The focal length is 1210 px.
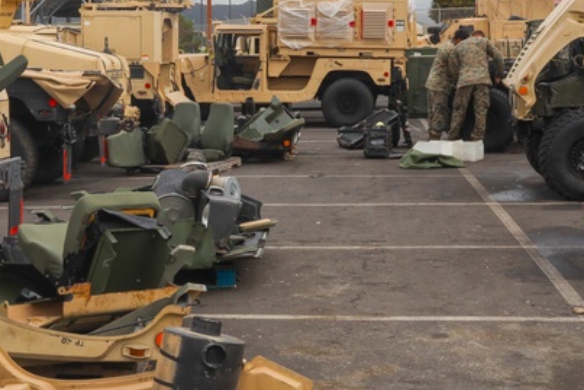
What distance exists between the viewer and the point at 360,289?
27.1 feet

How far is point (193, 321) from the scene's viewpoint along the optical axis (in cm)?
478

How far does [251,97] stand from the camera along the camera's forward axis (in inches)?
871

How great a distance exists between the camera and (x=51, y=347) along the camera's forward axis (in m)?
5.84

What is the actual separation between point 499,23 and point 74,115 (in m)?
10.8

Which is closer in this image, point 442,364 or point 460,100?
point 442,364

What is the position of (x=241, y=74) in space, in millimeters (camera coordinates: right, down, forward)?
(-957, -2272, 22650)

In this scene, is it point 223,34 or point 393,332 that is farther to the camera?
point 223,34

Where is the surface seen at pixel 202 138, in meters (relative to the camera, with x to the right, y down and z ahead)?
(-1.18, -0.74, 15.79)

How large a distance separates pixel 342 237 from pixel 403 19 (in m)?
11.8

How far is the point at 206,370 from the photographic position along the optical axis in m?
4.32

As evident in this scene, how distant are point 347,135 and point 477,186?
5.15 metres

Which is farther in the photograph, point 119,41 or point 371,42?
point 371,42

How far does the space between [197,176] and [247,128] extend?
928cm

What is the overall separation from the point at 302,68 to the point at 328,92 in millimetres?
686

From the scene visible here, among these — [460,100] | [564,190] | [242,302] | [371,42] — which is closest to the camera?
[242,302]

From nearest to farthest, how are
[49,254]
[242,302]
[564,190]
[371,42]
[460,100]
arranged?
[49,254], [242,302], [564,190], [460,100], [371,42]

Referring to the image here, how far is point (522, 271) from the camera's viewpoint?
28.7 ft

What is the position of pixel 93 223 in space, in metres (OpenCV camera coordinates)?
(-1.02, 0.15, 6.21)

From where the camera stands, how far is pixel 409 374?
6183mm

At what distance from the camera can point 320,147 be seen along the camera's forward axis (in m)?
19.2

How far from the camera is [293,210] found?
473 inches

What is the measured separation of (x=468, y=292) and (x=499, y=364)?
1765 millimetres
